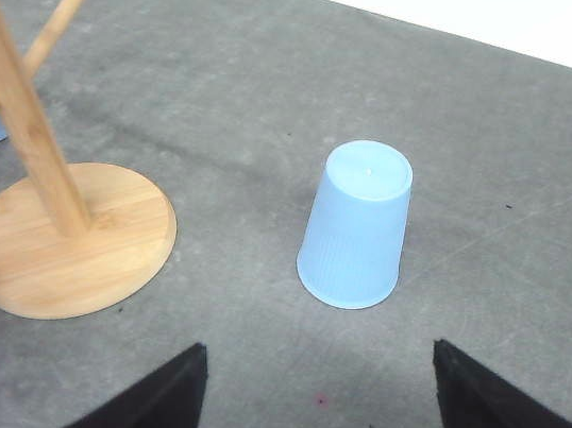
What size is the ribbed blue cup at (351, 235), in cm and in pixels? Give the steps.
Real size ≈ 12.7 cm
Opposite edges: (341, 307), (366, 141)
Apparent size = √((366 - 341)² + (307 - 141)²) = 168 px
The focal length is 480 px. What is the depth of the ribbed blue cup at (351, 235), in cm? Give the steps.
Distance = focal length × real size / apparent size = 480 × 12.7 / 168 = 36.3 cm
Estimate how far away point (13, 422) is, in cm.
29.8
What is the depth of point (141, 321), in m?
0.349
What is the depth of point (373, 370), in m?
0.343
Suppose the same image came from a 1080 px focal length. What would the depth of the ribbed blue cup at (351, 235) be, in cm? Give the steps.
Distance = focal length × real size / apparent size = 1080 × 12.7 / 168 = 81.6 cm
